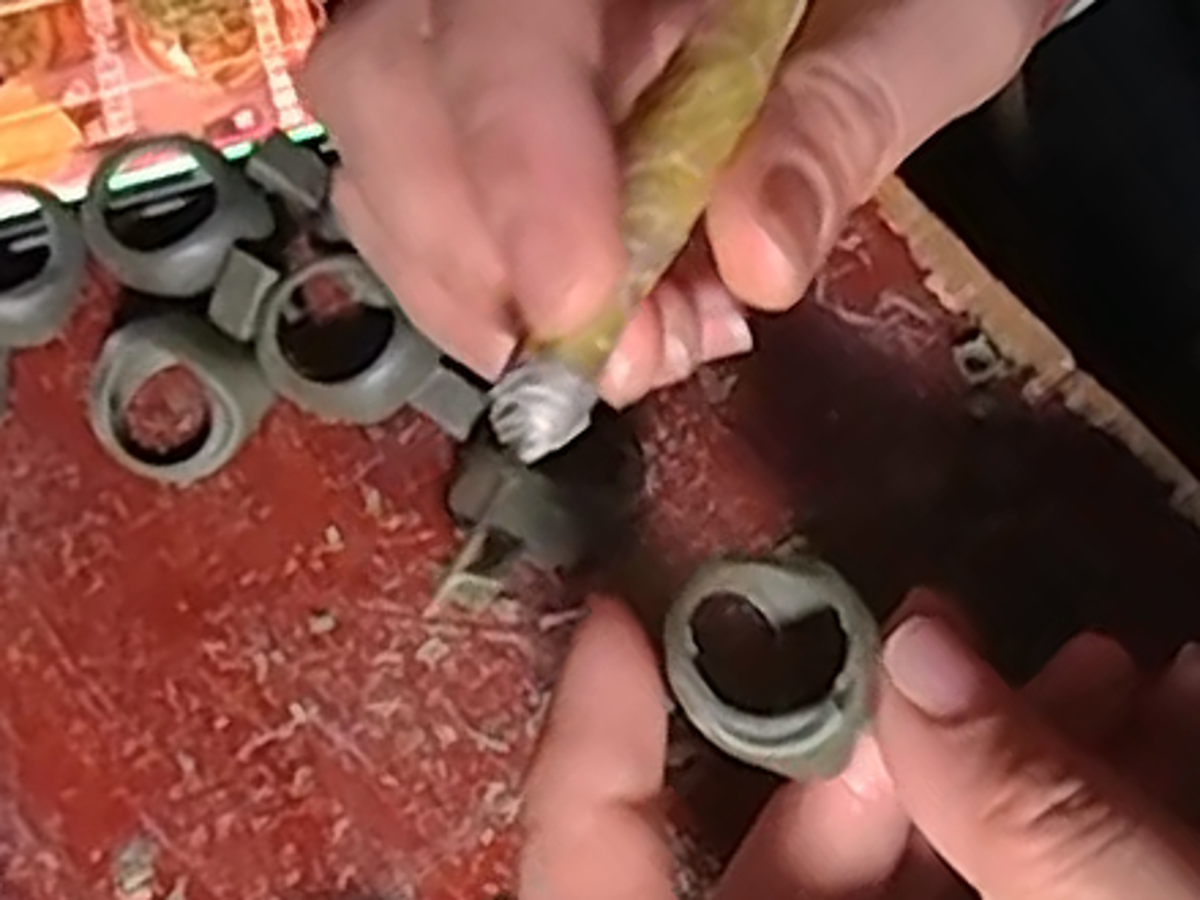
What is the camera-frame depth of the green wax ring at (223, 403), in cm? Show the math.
Edge pixels: (105, 339), (249, 438)
Physical size across the line of sight ≈ 2.7 cm
Size in pixels = √((249 - 105)² + (438 - 339)²) = 175 px
Focal length ≈ 1530 px
Distance from the camera = focal length · physical size / size in pixels = 1530 · 2.7 / 175 = 23.6 cm
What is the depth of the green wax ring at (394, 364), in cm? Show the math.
Edge pixels: (300, 268), (461, 440)
Physical size across the line of sight ≈ 3.6 cm
Size in pixels = √((461 - 300)² + (440 - 268)²) = 236 px
Distance from the camera = focal length · physical size / size in pixels = 1530 · 3.6 / 236 = 23.3 cm
